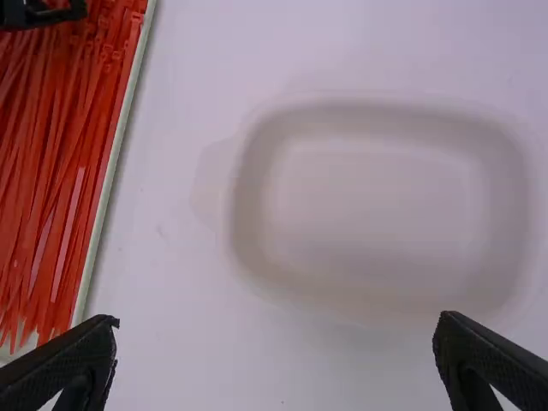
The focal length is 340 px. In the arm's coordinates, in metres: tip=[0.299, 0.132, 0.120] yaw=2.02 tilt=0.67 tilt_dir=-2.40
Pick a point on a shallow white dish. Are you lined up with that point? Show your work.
Shallow white dish: at (377, 205)
Going straight down, the gripper lands at: (326, 295)
Error right in the image: about 0.039 m
Error up in the image: about 0.063 m
Image right, in the arm's axes = (cos(yaw), sin(yaw)) = (cos(2.02), sin(2.02)) = (-0.434, 0.901)
Image up, in the arm's axes = (-sin(yaw), cos(yaw)) = (-0.901, -0.434)
Move = error right * image right + error up * image up = 0.039 * (-0.434, 0.901) + 0.063 * (-0.901, -0.434) = (-0.074, 0.008) m
New position = tip + move = (0.299, 0.132) + (-0.074, 0.008) = (0.225, 0.140) m
Distance to move = sqrt((-0.074)^2 + 0.008^2) = 0.074 m
Lined up (within 0.02 m)? 0.074 >= 0.02, so no
